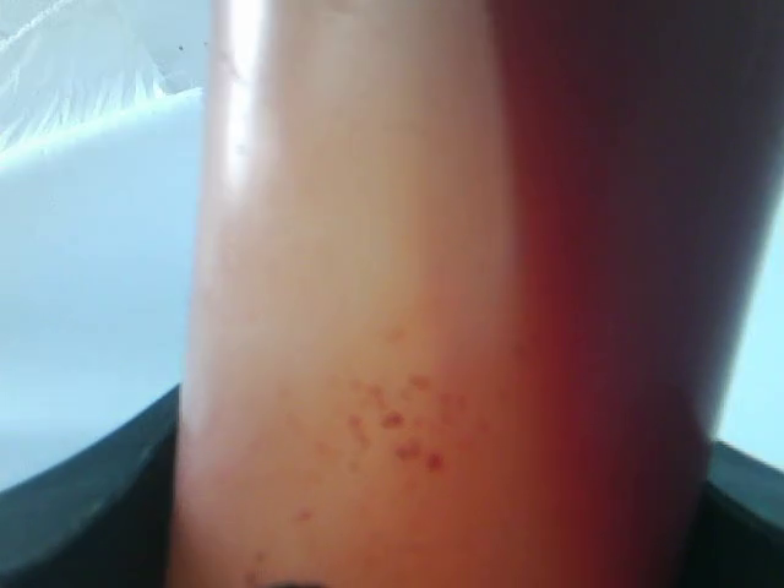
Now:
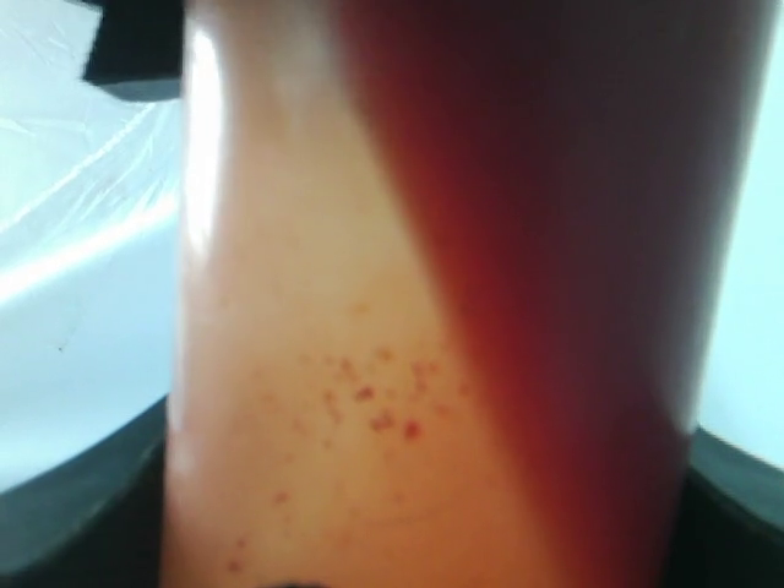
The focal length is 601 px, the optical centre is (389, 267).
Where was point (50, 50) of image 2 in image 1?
out of view
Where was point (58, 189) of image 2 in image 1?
out of view
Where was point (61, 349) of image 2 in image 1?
out of view
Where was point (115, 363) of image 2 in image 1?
out of view
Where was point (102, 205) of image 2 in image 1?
out of view
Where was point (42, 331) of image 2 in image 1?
out of view
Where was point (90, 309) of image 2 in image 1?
out of view
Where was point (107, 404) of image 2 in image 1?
out of view
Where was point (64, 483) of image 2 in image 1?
on the gripper
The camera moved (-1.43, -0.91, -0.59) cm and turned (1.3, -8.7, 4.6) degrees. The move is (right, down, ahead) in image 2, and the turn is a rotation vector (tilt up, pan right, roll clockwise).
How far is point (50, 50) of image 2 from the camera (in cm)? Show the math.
Match in image 1: out of view, so can't triangulate
Depth by eye ≈ 61.1 cm
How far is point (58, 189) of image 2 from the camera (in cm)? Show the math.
Match in image 1: out of view, so can't triangulate
Depth by eye ≈ 56.1 cm
